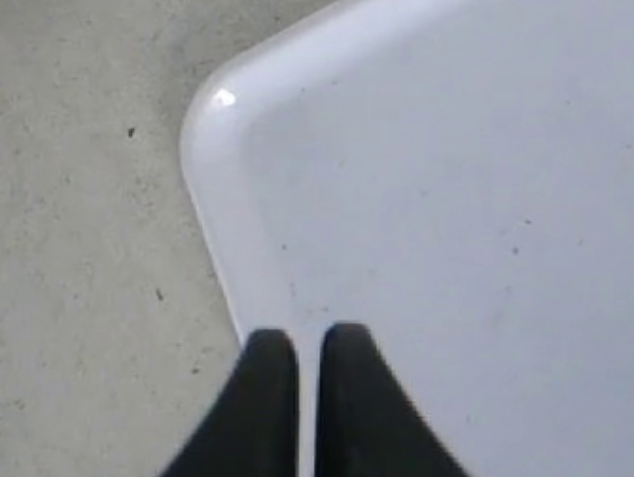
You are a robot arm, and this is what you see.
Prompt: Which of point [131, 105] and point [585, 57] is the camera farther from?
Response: I'd go with point [131, 105].

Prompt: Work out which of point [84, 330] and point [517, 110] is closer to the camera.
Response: Point [517, 110], it seems.

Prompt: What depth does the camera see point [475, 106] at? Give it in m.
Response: Close to 0.290 m.

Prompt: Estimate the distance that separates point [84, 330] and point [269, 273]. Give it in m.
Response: They're about 0.076 m apart.

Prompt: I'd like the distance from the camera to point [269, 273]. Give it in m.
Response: I'd say 0.311 m.

